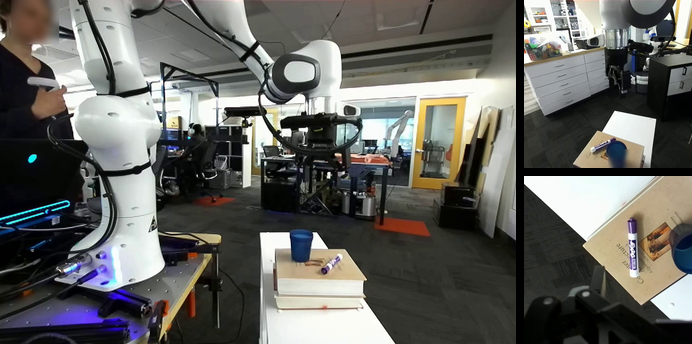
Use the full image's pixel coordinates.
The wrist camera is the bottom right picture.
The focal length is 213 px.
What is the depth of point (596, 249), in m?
0.43
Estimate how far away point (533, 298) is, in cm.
133.7
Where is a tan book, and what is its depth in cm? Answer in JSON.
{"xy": [659, 207], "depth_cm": 39.9}
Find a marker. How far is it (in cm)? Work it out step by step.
Pixel: (633, 251)
Edges: (632, 217), (634, 277)
Size in pixels = sqrt((634 - 632)^2 + (277 - 217)^2) = 60 px
Physical size: about 12.3 cm
Distance = focal length * physical size / size in pixels = 213 * 12.3 / 60 = 43.7 cm
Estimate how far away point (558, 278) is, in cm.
127.9
